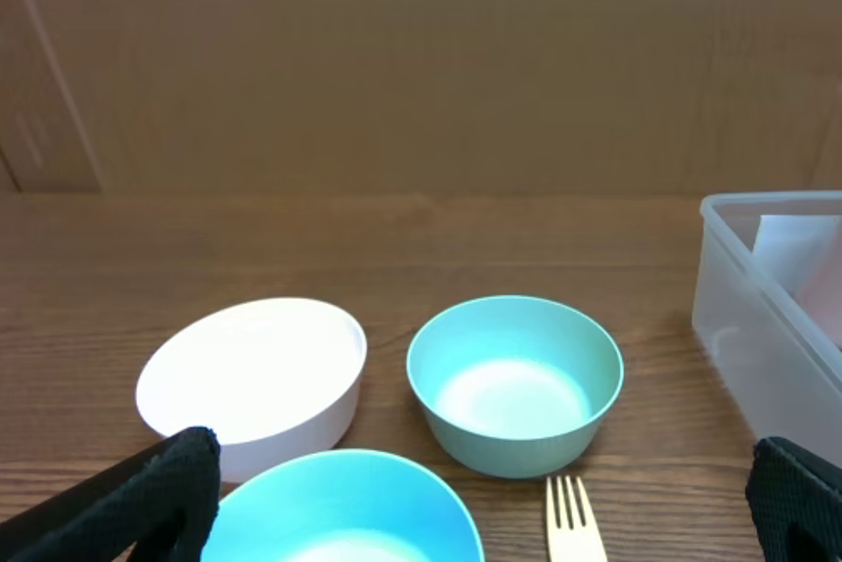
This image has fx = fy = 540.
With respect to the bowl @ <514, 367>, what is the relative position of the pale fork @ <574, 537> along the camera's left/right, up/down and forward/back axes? Right 24 millimetres; down 62 millimetres; back 99 millimetres
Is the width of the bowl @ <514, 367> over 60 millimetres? Yes
